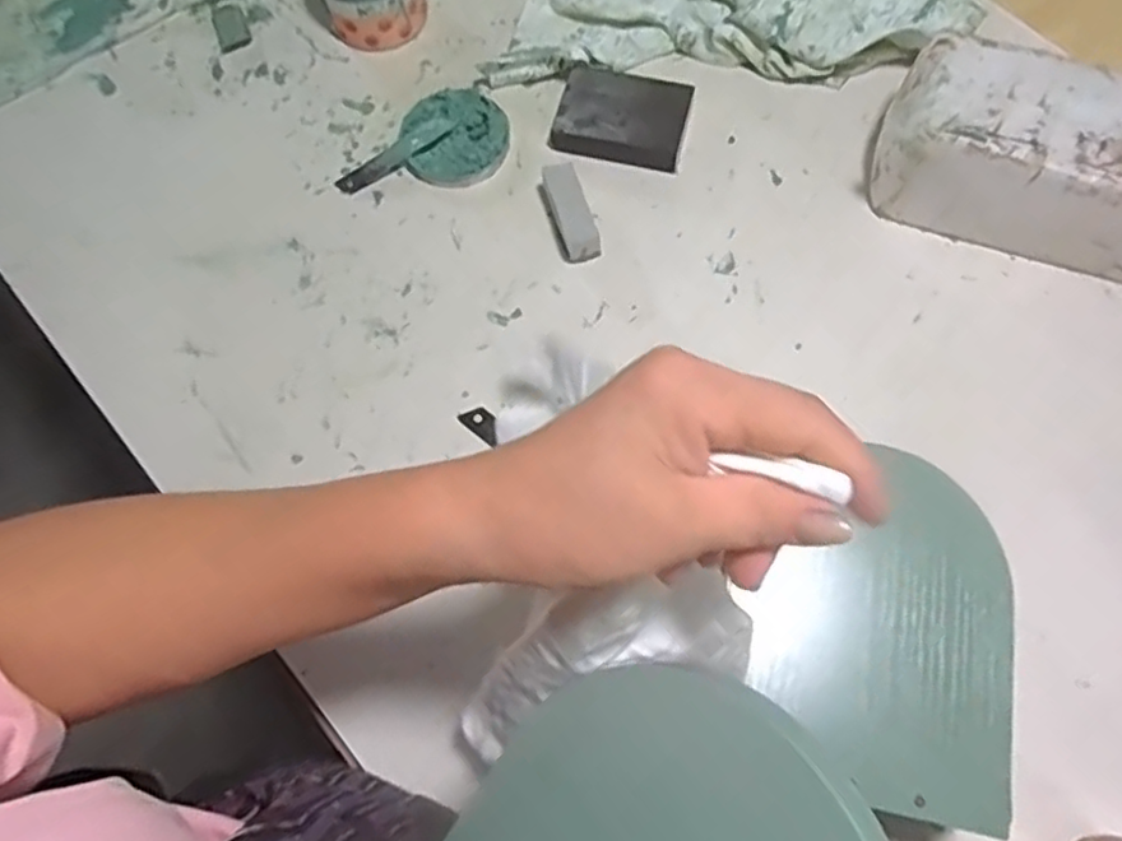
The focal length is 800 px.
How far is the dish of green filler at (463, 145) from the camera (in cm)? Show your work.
Edges: (399, 135), (510, 135)
True size ≈ 8.7 cm
Size in the image = 510 - 399 = 111 px
Depth = focal length × true size / size in the image = 800 × 8.7 / 111 = 62.7 cm
